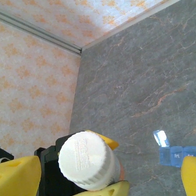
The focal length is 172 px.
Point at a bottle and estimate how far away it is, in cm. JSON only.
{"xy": [87, 160], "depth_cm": 13.3}
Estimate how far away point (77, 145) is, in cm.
14.2
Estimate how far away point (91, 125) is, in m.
0.634
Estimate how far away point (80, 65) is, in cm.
81.0
